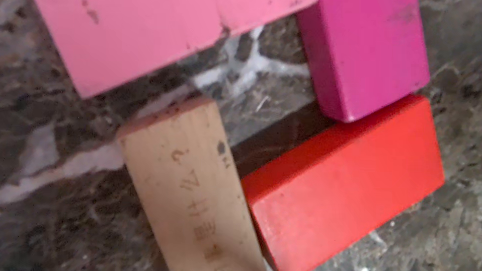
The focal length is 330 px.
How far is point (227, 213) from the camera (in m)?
0.088
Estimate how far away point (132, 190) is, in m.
0.095
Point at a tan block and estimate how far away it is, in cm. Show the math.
Pixel: (195, 215)
Edges: (162, 254), (253, 224)
Span in pixels = sqrt((253 - 162)^2 + (254 - 224)^2) = 96 px
True span ≈ 2.5 cm
Distance from the camera = focal length * true span / span in pixels = 330 * 2.5 / 96 = 8.6 cm
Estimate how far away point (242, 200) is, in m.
0.089
